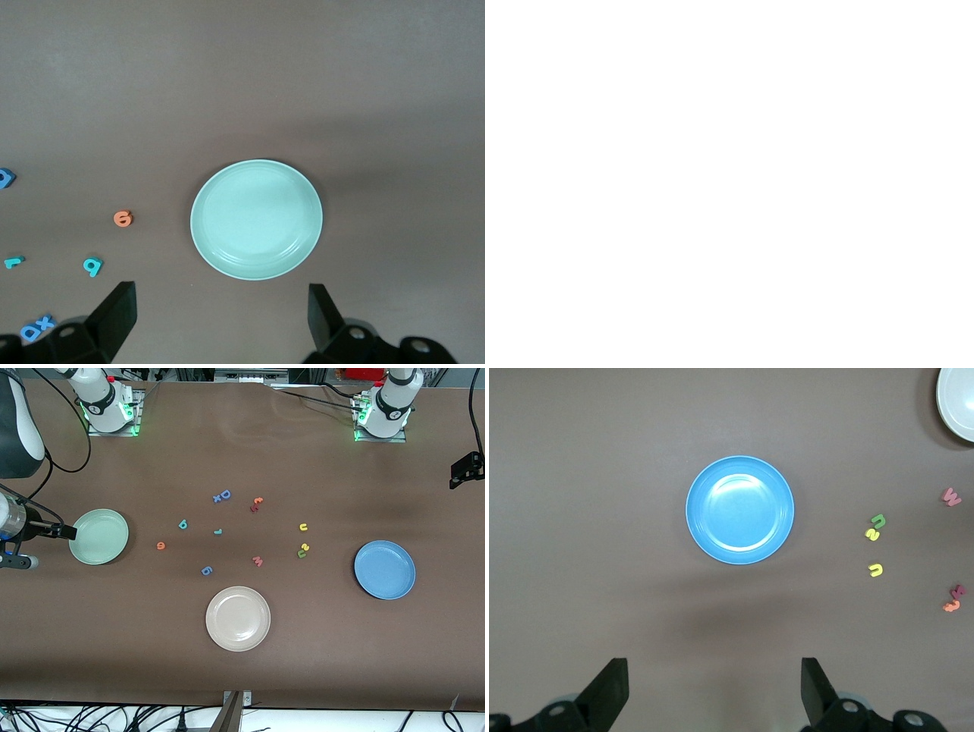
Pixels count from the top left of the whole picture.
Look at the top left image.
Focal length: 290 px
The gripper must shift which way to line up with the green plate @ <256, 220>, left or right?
right
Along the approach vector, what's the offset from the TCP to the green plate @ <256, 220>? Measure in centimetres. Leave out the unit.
29.4
